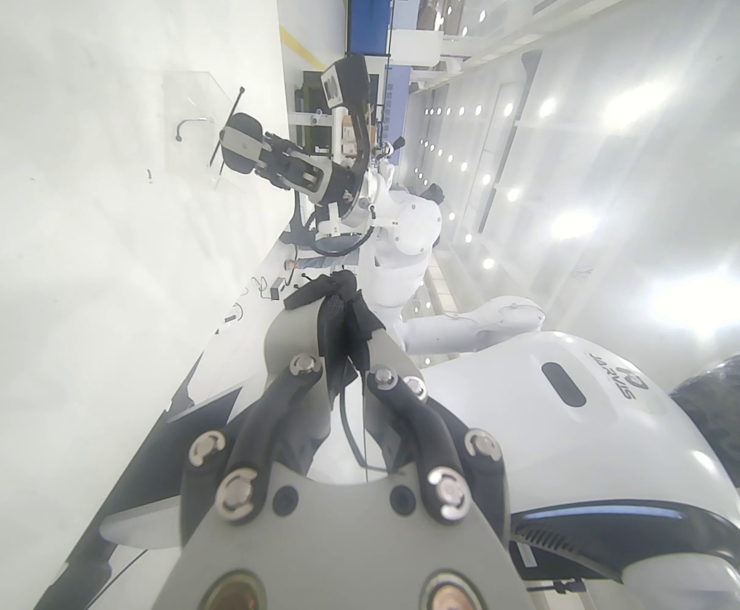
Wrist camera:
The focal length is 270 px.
what is distance between pixel x=386, y=371 and pixel x=529, y=175
[m]

Approx. 5.81 m.

How far would I have to move to get from the point at x=190, y=101 to pixel x=549, y=80 in a straight line (m)?

Approx. 6.00 m.

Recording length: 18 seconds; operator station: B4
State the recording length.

The recording length is 18 seconds.

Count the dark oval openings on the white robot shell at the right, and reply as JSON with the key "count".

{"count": 1}

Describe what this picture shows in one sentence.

A sideways view from a robot's wrist shows its gripper in front, a white robot body and another robotic arm beside a white surface, in a brightly lit indoor space.

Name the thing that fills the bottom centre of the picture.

A robotic gripper

